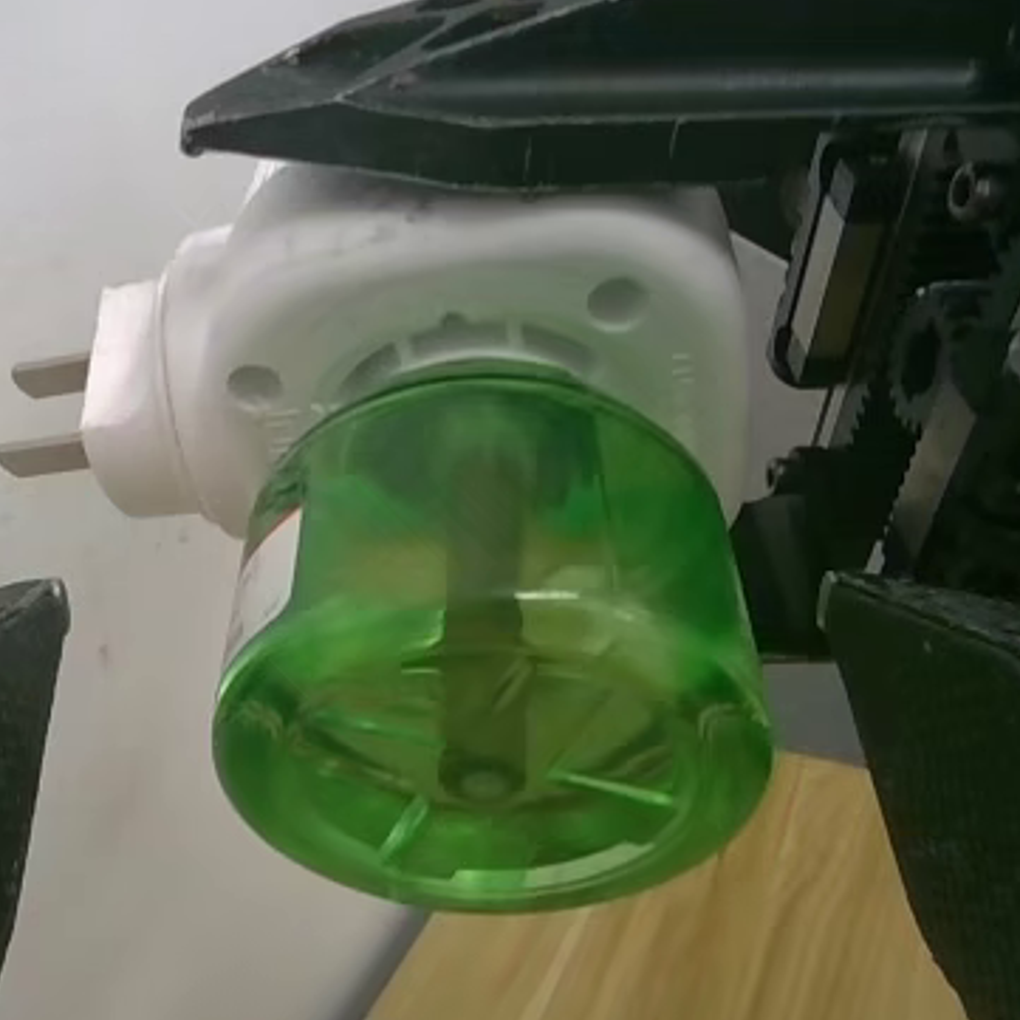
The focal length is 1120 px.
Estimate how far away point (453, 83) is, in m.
0.09
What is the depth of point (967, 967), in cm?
8.0
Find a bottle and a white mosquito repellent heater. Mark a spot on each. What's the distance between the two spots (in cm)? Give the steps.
Bottle: pixel (484, 690), depth: about 8.9 cm
White mosquito repellent heater: pixel (413, 298), depth: about 9.9 cm
Gap in the image plane: about 3.4 cm
Depth gap = 9.9 - 8.9 = 1.0 cm
Distance = sqrt(gap in the image plane^2 + depth gap^2) = sqrt(3.4^2 + 1.0^2) = 3.5 cm
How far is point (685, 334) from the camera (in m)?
0.10
